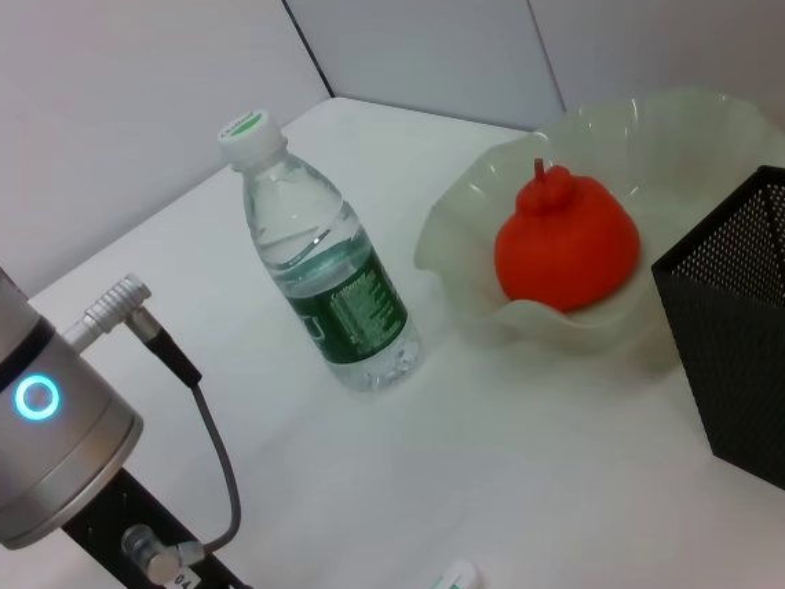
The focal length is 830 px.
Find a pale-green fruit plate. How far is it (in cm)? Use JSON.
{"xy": [736, 134], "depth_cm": 47.8}
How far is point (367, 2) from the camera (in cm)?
77.0
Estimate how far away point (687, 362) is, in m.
0.34
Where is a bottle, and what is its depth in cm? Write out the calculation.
Position in the image: (324, 277)
Opposite edges: (237, 118), (395, 381)
Apparent size = sqrt((395 - 237)^2 + (381 - 118)^2) = 307 px
Actual size: about 17.6 cm
Distance = focal length * actual size / apparent size = 830 * 17.6 / 307 = 47.6 cm
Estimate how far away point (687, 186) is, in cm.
51.6
